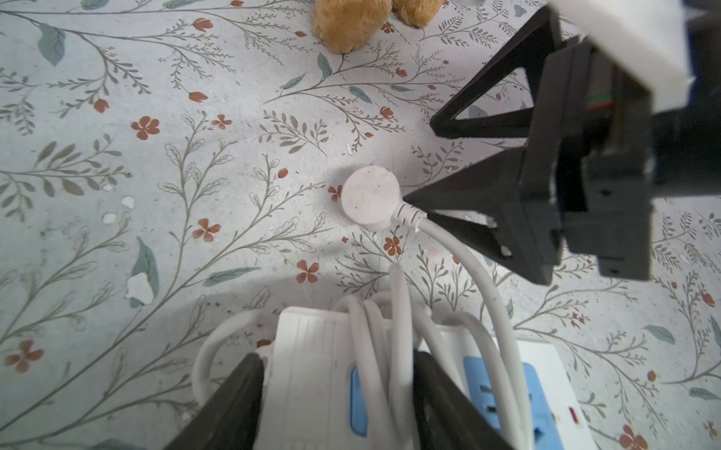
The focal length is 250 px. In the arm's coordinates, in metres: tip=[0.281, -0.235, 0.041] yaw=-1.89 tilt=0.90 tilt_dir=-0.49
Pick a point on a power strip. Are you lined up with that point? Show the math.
Power strip: at (308, 362)
Going straight down, the gripper lands at: (343, 365)
Error right in the picture ≈ -0.013 m
Error up in the picture ≈ 0.002 m
Picture right, in the arm's axes = (cos(yaw), sin(yaw)) = (cos(-1.89), sin(-1.89)) = (-0.314, -0.949)
Picture up, in the arm's axes = (-sin(yaw), cos(yaw)) = (0.949, -0.314)
Move = error right × picture right + error up × picture up = -0.013 × (-0.314, -0.949) + 0.002 × (0.949, -0.314) = (0.006, 0.012) m
Goal = tip + move = (0.281, -0.235) + (0.006, 0.012) = (0.287, -0.223) m
Length of the move = √(0.006² + 0.012²) = 0.013 m
Lined up (within 0.02 m)? 0.013 < 0.02, so yes
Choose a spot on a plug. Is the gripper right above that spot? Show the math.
Plug: at (368, 197)
Going straight down, the gripper lands at: (343, 365)
Error right in the picture ≈ 0.019 m
Error up in the picture ≈ 0.082 m
Picture right, in the arm's axes = (cos(yaw), sin(yaw)) = (cos(-1.89), sin(-1.89)) = (-0.314, -0.949)
Picture up, in the arm's axes = (-sin(yaw), cos(yaw)) = (0.949, -0.314)
Move = error right × picture right + error up × picture up = 0.019 × (-0.314, -0.949) + 0.082 × (0.949, -0.314) = (0.072, -0.044) m
Goal = tip + move = (0.281, -0.235) + (0.072, -0.044) = (0.353, -0.279) m
Length of the move = √(0.072² + (-0.044)²) = 0.084 m
Lined up (within 0.02 m)? 0.084 ≥ 0.02, so no
